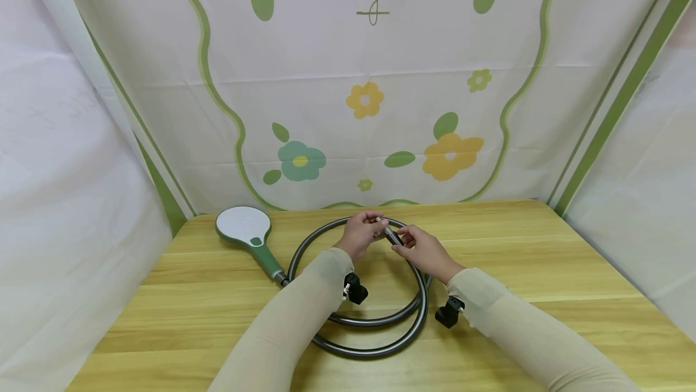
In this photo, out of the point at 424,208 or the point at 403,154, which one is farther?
the point at 424,208

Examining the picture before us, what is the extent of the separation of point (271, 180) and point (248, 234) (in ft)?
0.547

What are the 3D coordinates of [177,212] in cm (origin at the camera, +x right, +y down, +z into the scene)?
(-45.6, 4.8, 67.2)

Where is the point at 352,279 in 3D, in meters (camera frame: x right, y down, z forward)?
(0.006, 0.148, 0.408)

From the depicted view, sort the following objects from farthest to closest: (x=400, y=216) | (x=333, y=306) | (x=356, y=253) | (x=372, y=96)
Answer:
1. (x=400, y=216)
2. (x=372, y=96)
3. (x=356, y=253)
4. (x=333, y=306)

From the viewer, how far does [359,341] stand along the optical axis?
0.425 m

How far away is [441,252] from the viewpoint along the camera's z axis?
1.429ft

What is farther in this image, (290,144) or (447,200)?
(447,200)

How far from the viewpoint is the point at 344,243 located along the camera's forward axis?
438mm

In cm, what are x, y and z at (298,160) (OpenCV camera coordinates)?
(-12.5, -10.1, 63.5)

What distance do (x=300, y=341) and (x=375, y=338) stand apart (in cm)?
17.5

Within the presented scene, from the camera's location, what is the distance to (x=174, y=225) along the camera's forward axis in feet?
2.189

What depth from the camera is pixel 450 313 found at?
1.309ft

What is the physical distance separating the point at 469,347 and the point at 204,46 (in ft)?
2.468

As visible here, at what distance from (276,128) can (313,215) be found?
0.888ft

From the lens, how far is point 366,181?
0.675 meters

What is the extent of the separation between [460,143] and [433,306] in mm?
418

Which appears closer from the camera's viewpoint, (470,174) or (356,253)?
(356,253)

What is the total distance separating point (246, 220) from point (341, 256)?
0.348 m

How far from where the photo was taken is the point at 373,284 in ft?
1.698

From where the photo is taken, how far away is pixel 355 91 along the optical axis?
0.526 meters

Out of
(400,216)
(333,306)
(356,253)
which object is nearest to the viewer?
(333,306)

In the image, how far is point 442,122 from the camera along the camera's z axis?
22.83 inches
